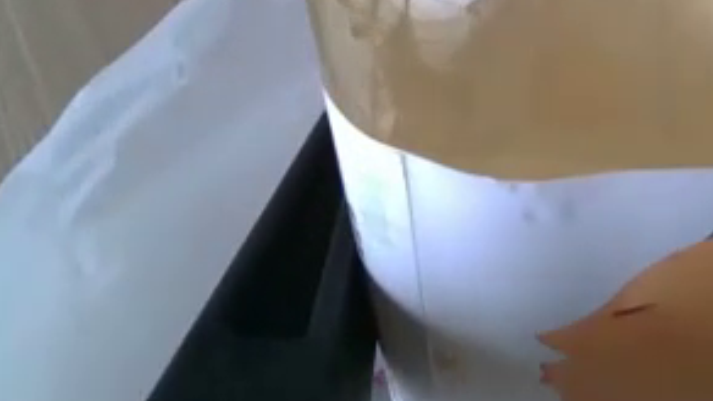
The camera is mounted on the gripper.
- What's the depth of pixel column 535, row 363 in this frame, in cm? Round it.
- 8 centimeters.
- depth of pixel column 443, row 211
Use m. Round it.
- 0.07 meters.
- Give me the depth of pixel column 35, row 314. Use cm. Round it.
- 23 centimeters.
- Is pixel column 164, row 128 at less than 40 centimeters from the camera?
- Yes.
